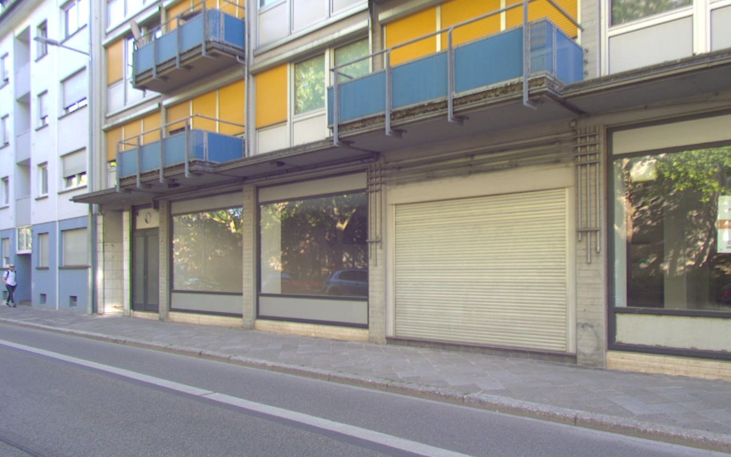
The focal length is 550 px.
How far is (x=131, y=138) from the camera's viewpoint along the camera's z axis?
14309mm

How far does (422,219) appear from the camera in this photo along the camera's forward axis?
1002 cm

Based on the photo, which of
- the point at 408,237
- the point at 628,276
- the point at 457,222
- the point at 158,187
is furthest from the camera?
the point at 158,187

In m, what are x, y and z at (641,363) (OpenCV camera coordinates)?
(3.75, 1.78, 7.47)

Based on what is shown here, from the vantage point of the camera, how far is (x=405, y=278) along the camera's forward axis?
33.5 feet

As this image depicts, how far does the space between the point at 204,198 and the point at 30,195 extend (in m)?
15.3

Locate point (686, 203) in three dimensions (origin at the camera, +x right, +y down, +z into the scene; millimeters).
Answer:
(6798, -515, 11855)

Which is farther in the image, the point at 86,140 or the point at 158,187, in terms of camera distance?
the point at 86,140

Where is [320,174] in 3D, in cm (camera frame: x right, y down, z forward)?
(-95, -110, 1175)

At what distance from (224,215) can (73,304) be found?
867cm

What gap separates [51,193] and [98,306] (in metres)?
5.97

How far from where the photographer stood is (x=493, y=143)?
358 inches

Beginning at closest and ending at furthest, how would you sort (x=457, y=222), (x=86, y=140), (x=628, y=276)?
(x=628, y=276), (x=457, y=222), (x=86, y=140)

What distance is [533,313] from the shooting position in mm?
8575

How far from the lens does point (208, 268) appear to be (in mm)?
16639

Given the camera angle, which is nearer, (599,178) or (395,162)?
(599,178)

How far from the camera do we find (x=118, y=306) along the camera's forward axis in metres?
18.6

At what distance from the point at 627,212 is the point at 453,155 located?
2.85m

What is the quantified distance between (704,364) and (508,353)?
8.77ft

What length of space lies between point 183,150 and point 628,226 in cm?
929

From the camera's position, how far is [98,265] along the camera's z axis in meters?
18.4

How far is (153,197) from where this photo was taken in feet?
53.3

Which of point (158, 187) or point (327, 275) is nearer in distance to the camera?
point (158, 187)
